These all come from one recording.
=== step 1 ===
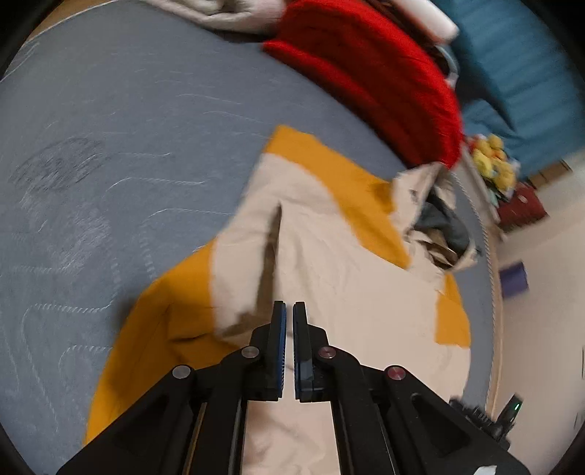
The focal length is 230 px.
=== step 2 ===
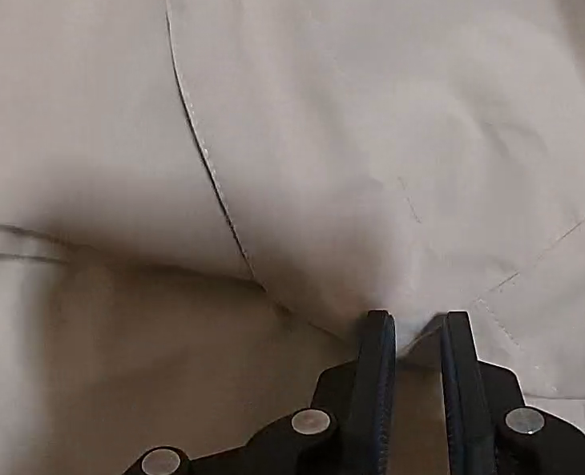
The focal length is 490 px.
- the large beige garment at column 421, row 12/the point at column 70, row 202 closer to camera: The point at column 70, row 202
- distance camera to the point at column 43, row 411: 0.096 metres
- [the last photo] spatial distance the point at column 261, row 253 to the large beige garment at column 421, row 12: 0.083 metres
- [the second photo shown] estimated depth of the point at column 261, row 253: 0.118 metres
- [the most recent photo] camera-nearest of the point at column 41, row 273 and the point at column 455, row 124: The point at column 41, row 273
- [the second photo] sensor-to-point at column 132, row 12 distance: 0.113 metres
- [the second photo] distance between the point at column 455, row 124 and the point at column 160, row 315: 0.094 metres
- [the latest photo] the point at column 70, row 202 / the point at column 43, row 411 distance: 0.047 metres
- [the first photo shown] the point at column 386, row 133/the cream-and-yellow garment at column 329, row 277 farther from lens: The point at column 386, row 133
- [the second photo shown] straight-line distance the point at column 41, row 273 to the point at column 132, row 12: 0.067 metres
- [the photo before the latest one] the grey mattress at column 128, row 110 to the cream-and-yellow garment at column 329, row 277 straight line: 0.310 metres
